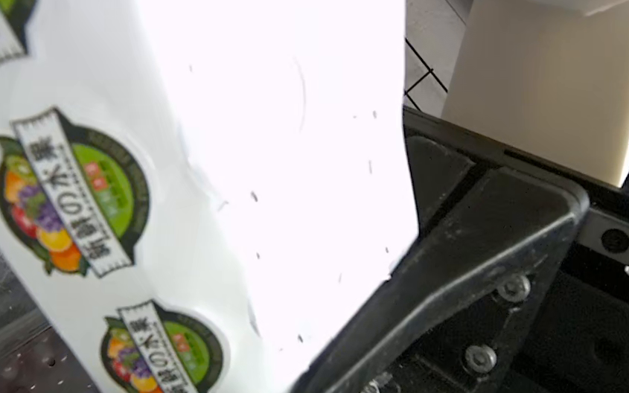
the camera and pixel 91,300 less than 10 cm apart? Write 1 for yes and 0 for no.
1
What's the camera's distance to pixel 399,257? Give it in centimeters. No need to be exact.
11 cm
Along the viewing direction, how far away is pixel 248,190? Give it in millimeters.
67 mm
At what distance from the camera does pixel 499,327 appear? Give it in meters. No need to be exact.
0.13 m
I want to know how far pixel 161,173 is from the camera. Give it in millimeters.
59 mm
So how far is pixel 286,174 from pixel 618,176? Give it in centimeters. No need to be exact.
11 cm
